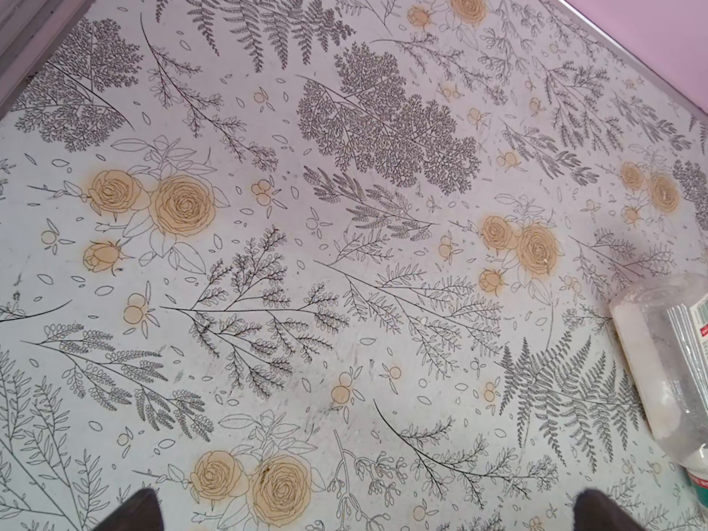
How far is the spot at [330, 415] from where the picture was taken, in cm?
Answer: Approximately 28.3 cm.
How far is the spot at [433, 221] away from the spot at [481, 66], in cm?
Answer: Approximately 15.0 cm.
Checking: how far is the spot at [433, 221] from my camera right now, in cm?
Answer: Approximately 33.2 cm.
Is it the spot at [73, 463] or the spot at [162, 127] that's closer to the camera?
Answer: The spot at [73, 463].
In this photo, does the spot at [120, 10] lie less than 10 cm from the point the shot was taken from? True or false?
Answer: False.
